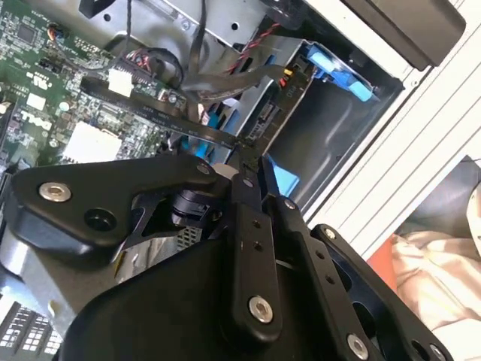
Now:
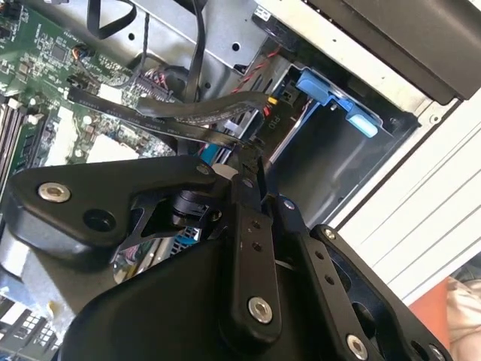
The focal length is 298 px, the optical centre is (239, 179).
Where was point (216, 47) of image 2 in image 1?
[215, 26]
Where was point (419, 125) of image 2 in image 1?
[404, 88]
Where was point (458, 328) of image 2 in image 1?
[401, 274]
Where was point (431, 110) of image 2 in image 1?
[412, 75]
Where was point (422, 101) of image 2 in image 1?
[406, 68]
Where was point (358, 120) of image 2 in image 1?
[356, 87]
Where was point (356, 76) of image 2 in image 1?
[359, 48]
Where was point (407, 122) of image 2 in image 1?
[390, 87]
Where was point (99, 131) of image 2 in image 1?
[76, 118]
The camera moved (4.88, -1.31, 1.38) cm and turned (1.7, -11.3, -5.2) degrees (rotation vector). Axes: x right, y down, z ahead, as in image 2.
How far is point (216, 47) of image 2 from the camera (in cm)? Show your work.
Match in image 1: (215, 26)
Lens distortion: small
Corrected for the turn = (215, 26) rotated by (-1.7, 11.3, 5.2) degrees = (287, 37)
Parallax in x = 287 − 216 = 71 px
Pixels from centre = 287 − 239 = 48 px
Depth = (focal length × move right − pixels from centre × move ahead) ÷ parallax = (298 × 4.88 − 48 × 1.38) ÷ 71 = (1454.24 − 66.24) ÷ 71 = 1388 ÷ 71 = 19.5 cm
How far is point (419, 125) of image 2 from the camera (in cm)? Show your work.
Match in image 1: (404, 88)
Lens distortion: small
Corrected for the turn = (404, 88) rotated by (-1.7, 11.3, 5.2) degrees = (498, 105)
Parallax in x = 498 − 419 = 79 px
Pixels from centre = 498 − 239 = 259 px
Depth = (focal length × move right − pixels from centre × move ahead) ÷ parallax = (298 × 4.88 − 259 × 1.38) ÷ 79 = (1454.24 − 357.42) ÷ 79 = 1096.82 ÷ 79 = 13.9 cm
